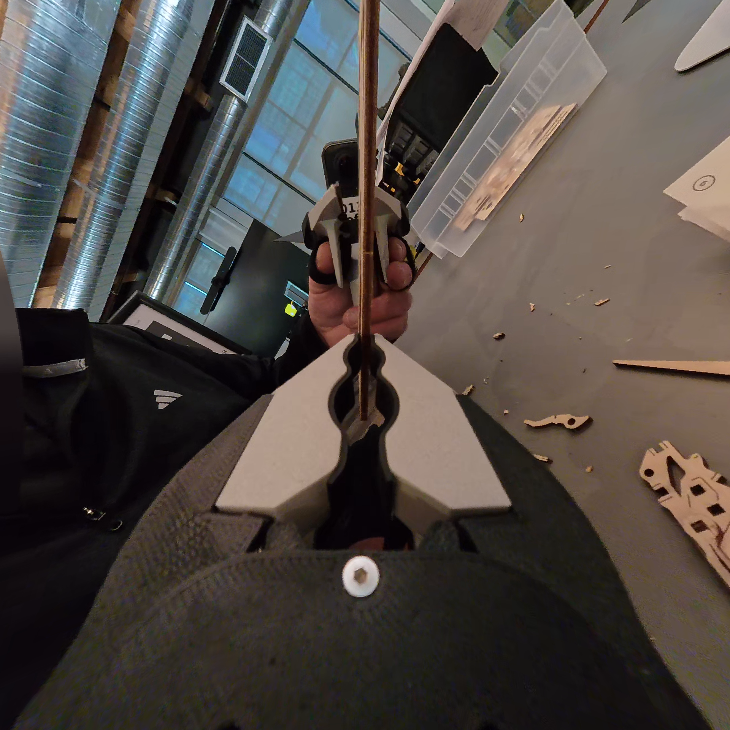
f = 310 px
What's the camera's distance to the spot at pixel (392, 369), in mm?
approximately 107 millimeters
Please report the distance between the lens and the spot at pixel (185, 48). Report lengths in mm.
approximately 2505 millimeters
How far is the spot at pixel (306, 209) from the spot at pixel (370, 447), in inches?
approximately 199.4 inches
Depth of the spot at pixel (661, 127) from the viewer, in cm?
approximately 24.4 centimeters
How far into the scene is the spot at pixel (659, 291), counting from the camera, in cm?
approximately 17.5 centimeters
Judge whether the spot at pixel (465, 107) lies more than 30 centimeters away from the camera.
yes
